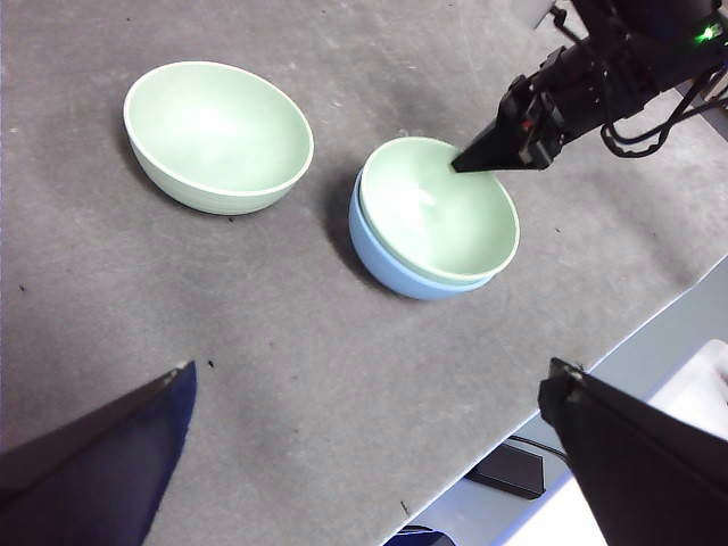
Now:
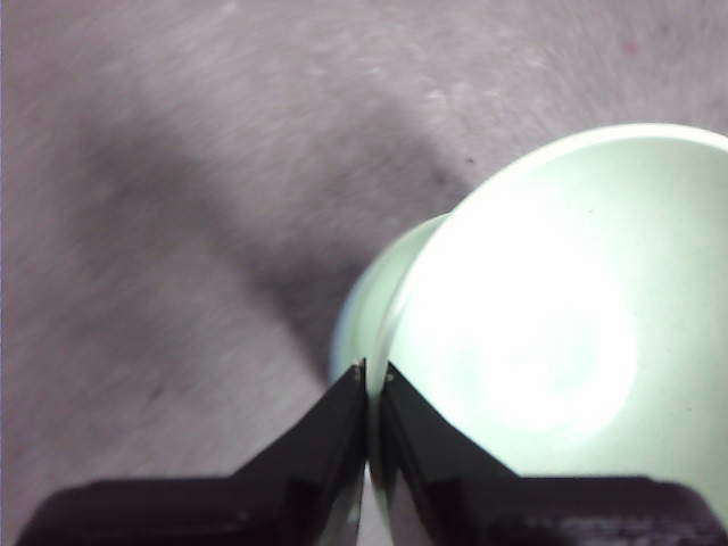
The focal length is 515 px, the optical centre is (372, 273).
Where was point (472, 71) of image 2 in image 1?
[424, 126]
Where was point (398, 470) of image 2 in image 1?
on the gripper
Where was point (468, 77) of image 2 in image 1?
[421, 128]
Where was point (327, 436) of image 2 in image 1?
on the gripper
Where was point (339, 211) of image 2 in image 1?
[343, 168]
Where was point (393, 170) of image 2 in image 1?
hidden
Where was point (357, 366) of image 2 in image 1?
on the gripper
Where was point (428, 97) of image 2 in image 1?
[398, 131]
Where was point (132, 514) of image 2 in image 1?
on the gripper
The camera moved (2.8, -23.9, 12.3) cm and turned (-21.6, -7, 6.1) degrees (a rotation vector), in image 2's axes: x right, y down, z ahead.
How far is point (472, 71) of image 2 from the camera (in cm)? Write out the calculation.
Match in image 1: (424, 126)
Lens distortion: small
Corrected for the turn = (424, 126) rotated by (21.6, 7, -6.1) degrees = (476, -139)
Shift in y = -139 - 71 = -210 px
Pixels from centre = -139 - 273 = -412 px
Depth = (focal length × move down - pixels from centre × move ahead) / shift = (515 × (-23.9) - (-412) × 12.3) / (-210) = (-12308.5 - (-5067.6)) / (-210) = -7240.9 / (-210) = 34.5 cm
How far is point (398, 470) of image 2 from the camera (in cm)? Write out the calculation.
Match in image 1: it moves with the camera, so can't triangulate
Depth ≈ 9.4 cm
